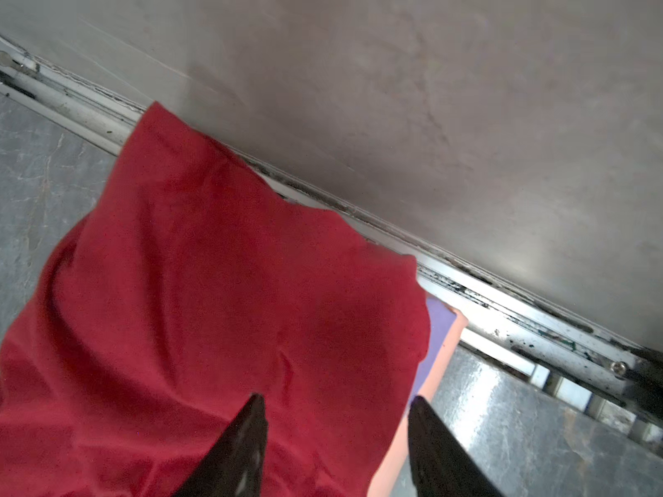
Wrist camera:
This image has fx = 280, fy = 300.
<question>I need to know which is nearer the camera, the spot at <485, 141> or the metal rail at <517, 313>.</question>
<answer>spot at <485, 141></answer>
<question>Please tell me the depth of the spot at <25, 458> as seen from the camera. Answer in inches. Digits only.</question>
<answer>5.2</answer>
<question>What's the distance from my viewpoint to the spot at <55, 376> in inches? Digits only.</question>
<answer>4.6</answer>
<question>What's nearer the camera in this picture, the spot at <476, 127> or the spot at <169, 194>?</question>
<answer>spot at <476, 127></answer>
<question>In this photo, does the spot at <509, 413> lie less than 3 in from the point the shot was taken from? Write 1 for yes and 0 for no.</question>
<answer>0</answer>
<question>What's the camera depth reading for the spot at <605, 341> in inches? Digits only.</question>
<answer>8.6</answer>
